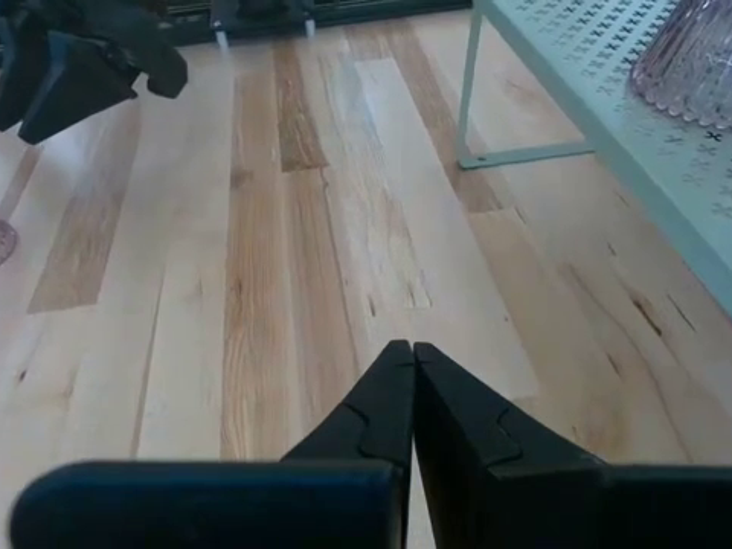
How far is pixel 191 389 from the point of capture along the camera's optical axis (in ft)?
0.902

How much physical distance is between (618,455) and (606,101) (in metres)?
0.163

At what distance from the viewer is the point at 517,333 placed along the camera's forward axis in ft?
0.939

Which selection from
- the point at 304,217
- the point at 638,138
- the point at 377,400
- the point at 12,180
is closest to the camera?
the point at 377,400

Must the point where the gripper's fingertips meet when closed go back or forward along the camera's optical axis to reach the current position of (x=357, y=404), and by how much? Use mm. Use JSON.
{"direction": "back", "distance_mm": 35}

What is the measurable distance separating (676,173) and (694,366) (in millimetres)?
145

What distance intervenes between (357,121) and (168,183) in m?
0.172

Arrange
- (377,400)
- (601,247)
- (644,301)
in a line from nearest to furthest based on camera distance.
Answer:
(377,400)
(644,301)
(601,247)

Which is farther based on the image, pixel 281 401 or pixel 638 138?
pixel 281 401

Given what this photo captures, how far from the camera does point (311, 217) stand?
1.202ft

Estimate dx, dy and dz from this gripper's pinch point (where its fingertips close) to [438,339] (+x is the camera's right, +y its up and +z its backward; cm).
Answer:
(3.1, -1.9, -17.8)

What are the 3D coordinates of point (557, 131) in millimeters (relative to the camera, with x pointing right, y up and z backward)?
(162, 120, -419)

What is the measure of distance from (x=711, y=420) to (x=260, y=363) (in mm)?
236

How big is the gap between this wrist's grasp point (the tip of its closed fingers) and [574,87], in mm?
162

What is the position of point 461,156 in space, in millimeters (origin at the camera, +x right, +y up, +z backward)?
(76, 95, -400)

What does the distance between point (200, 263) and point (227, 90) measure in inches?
9.58

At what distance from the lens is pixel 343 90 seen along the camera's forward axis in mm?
489

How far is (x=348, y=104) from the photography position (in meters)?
0.471

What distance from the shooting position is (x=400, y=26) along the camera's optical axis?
58.0cm

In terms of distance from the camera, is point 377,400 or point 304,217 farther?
point 304,217

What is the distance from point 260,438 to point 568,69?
9.05 inches

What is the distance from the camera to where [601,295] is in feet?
0.987

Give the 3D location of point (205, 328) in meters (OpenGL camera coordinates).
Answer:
(-0.098, -0.033, -0.303)

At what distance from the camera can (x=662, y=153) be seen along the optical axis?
177 mm

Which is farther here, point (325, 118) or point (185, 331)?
point (325, 118)

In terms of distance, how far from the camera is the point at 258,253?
34.4cm

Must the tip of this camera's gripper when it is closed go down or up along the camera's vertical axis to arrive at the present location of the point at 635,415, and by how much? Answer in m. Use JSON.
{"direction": "down", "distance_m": 0.052}
